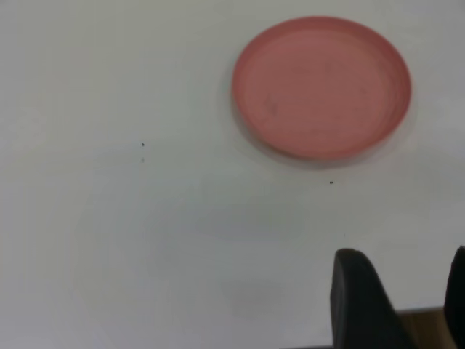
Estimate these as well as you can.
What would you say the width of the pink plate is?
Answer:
Somewhere near 0.201 m.
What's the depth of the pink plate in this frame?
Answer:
It's roughly 0.517 m from the lens.
